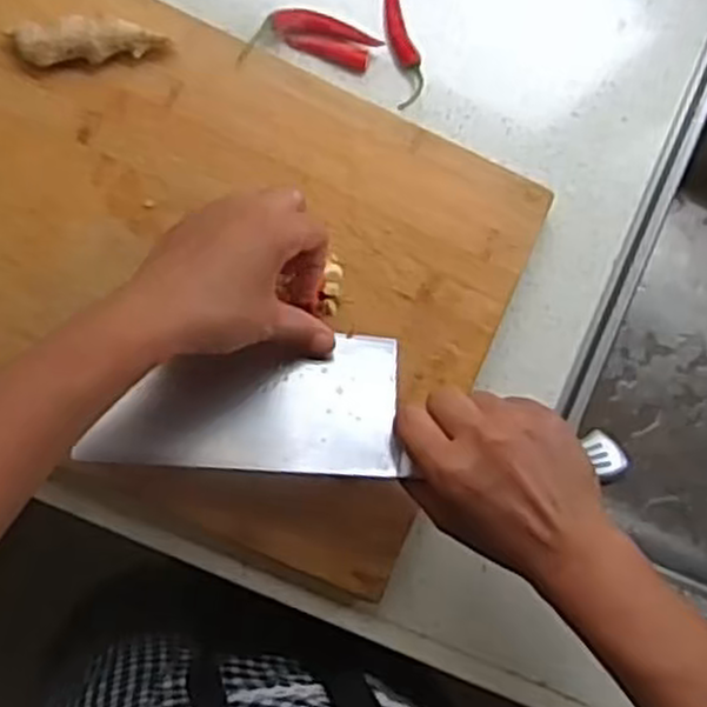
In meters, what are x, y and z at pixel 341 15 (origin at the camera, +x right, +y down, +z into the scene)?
(-0.008, -0.211, 0.580)

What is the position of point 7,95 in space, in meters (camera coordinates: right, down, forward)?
(-0.199, -0.148, 0.526)

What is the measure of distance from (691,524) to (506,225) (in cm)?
38.3

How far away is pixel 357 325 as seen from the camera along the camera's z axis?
0.556 metres

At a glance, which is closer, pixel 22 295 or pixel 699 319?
pixel 22 295

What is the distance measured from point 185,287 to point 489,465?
17.2 cm

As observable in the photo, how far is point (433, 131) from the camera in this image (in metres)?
0.578

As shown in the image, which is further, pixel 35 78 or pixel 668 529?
pixel 668 529

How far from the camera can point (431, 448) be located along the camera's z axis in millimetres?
466

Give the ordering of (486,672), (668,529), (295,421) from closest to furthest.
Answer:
(295,421), (486,672), (668,529)

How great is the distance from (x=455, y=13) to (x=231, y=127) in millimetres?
168

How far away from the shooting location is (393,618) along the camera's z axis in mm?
579

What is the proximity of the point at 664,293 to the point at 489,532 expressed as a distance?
1.460 feet

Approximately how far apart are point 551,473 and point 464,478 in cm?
4.7

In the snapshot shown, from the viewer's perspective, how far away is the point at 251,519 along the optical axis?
554 mm

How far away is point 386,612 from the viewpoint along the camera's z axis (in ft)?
1.901

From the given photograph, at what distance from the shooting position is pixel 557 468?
47.1 centimetres

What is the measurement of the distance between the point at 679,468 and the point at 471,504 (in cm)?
42.9

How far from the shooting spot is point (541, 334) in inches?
23.58

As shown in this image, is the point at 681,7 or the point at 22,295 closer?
the point at 22,295

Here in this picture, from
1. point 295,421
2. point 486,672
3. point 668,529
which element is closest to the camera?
point 295,421

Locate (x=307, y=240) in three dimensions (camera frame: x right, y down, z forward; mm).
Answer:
(-24, -59, 480)

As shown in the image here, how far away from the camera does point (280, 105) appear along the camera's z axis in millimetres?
556
